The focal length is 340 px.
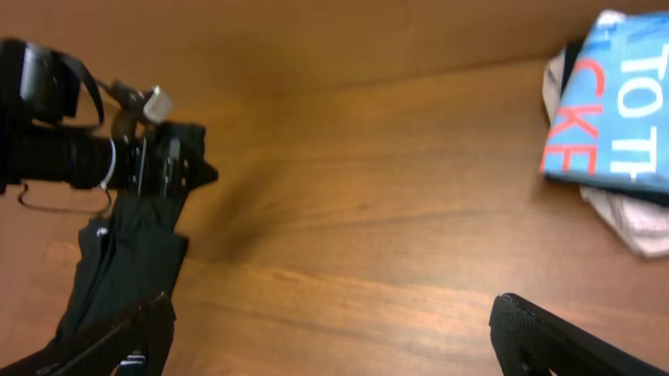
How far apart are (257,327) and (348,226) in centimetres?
22.2

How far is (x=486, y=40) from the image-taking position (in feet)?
1.706

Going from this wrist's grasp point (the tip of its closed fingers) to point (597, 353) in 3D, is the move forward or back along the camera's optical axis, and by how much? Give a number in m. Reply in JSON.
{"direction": "back", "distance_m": 0.035}

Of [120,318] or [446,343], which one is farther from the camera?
[446,343]

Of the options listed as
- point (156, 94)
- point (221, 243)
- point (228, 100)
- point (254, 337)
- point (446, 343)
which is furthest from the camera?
point (228, 100)

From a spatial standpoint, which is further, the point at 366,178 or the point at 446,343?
the point at 366,178

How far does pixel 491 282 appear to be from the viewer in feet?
1.459

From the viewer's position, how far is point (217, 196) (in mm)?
702

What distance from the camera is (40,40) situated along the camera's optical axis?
66.9 centimetres

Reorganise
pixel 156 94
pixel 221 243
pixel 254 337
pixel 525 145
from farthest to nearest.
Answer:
pixel 221 243, pixel 254 337, pixel 525 145, pixel 156 94

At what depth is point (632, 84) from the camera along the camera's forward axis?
13.36 inches

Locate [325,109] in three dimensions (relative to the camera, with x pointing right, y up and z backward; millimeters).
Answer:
(-12, 155, -678)

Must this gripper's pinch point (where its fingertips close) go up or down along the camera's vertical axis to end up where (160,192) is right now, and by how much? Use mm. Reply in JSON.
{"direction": "up", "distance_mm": 28}

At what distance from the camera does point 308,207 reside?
60.3 cm

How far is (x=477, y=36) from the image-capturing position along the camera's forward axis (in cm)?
51.5

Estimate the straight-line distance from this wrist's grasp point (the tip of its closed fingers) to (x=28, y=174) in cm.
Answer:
36.5

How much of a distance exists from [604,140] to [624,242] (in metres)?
0.147

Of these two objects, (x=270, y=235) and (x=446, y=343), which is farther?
(x=270, y=235)

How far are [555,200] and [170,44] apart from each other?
2.247ft

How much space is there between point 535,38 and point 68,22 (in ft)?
2.585

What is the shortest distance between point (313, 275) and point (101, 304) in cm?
48.8

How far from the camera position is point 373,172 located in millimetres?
579

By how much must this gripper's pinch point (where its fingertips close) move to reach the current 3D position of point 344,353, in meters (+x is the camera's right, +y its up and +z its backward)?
(0.018, -0.204, -0.388)

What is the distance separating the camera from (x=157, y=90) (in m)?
0.408

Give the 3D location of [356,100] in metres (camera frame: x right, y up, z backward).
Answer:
(0.049, 0.166, -0.656)

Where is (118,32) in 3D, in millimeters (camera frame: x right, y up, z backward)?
(-390, 281, -615)

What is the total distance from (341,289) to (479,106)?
1.208 feet
